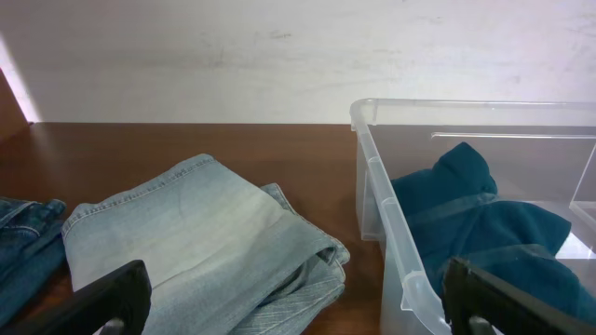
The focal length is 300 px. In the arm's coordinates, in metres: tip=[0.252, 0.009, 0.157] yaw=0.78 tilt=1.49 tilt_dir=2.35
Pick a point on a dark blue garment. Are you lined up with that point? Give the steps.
Dark blue garment: pixel (32, 247)
Spot straight below the gripper: below the picture
Error right in the picture ≈ -0.248 m
Error up in the picture ≈ 0.136 m
Picture right, in the arm's axes = (cos(yaw), sin(yaw)) = (cos(0.78), sin(0.78)) = (0.711, 0.703)
Picture up, in the arm's axes = (-sin(yaw), cos(yaw)) = (-0.703, 0.711)
Move = error right · picture right + error up · picture up = -0.248 · (0.711, 0.703) + 0.136 · (-0.703, 0.711) = (-0.272, -0.078) m
New position = tip + move = (0.252, 0.009) + (-0.272, -0.078) = (-0.020, -0.069) m
Length of the move = √((-0.272)² + (-0.078)²) = 0.283 m
Lined up (within 0.02 m)? 0.283 ≥ 0.02, so no
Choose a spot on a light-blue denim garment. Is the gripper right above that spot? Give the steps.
Light-blue denim garment: pixel (247, 275)
Spot straight below the gripper: below the picture
Error right in the picture ≈ -0.041 m
Error up in the picture ≈ 0.101 m
Picture right, in the arm's axes = (cos(yaw), sin(yaw)) = (cos(0.78), sin(0.78)) = (0.711, 0.703)
Picture up, in the arm's axes = (-sin(yaw), cos(yaw)) = (-0.703, 0.711)
Move = error right · picture right + error up · picture up = -0.041 · (0.711, 0.703) + 0.101 · (-0.703, 0.711) = (-0.100, 0.043) m
New position = tip + move = (0.252, 0.009) + (-0.100, 0.043) = (0.152, 0.052) m
Length of the move = √((-0.100)² + 0.043²) = 0.109 m
Lined up (within 0.02 m)? 0.109 ≥ 0.02, so no
